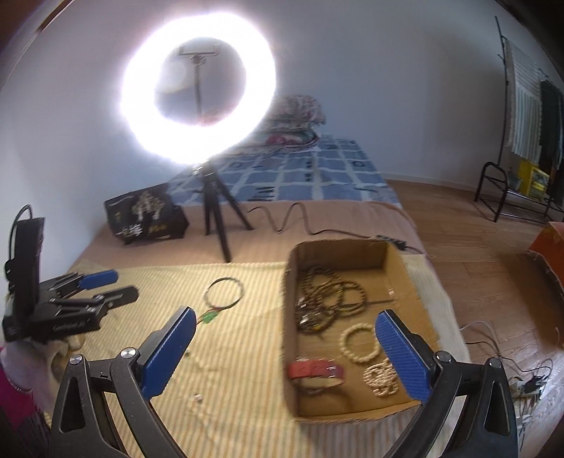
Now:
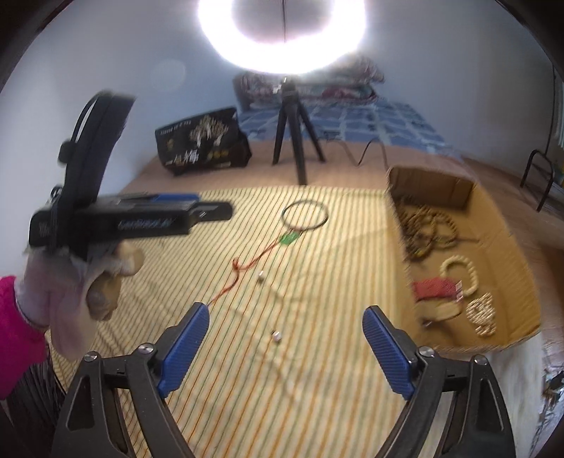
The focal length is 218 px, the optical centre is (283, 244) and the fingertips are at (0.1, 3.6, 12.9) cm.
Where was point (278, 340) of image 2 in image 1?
[200, 400]
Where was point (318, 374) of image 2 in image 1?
[229, 426]
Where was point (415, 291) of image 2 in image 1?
[286, 374]
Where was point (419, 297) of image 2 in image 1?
[292, 377]
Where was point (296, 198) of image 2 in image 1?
[218, 275]
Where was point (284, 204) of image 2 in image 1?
[208, 282]
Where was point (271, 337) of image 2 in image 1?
[195, 398]
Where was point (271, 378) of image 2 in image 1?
[197, 427]
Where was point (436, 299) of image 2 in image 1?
[309, 377]
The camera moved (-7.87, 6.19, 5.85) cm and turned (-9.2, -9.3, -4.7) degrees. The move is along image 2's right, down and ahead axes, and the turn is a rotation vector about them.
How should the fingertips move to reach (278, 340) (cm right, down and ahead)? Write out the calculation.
Match in image 1: (200, 400)
Lens distortion: too large to triangulate
Estimated depth ≈ 19.6 cm
Right of the camera ≈ -0.5 cm
Down from the camera ≈ 9.2 cm
Offset = (right, down, depth) − fingertips = (-0.5, 9.2, 19.6) − (0.1, 3.6, 12.9) = (-0.6, 5.6, 6.7) cm
Is that point where the fingertips would close? no
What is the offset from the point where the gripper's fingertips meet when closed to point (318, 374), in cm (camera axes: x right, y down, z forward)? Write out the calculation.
Match in image 1: (229, 426)
Lens distortion: too large to triangulate
Estimated depth ≈ 16.9 cm
Right of the camera ≈ 3.1 cm
Down from the camera ≈ 11.7 cm
Offset = (right, down, depth) − fingertips = (3.1, 11.7, 16.9) − (0.1, 3.6, 12.9) = (3.0, 8.1, 4.0) cm
Is that point where the fingertips would close? no
